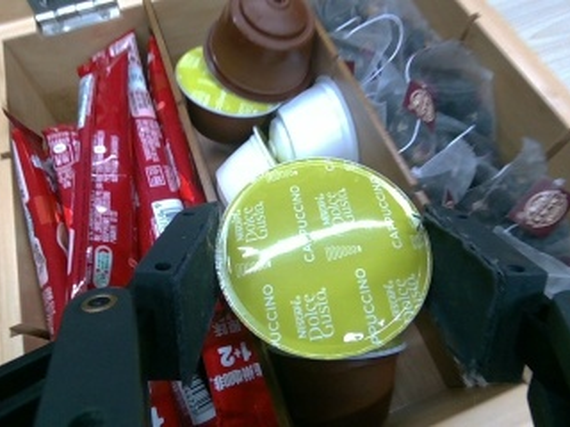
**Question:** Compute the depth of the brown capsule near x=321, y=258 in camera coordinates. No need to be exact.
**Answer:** About 8 cm

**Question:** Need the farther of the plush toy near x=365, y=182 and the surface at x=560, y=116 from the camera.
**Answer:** The camera can't see the plush toy from here.

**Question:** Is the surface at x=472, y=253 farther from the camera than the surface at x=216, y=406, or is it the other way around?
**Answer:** The surface at x=216, y=406

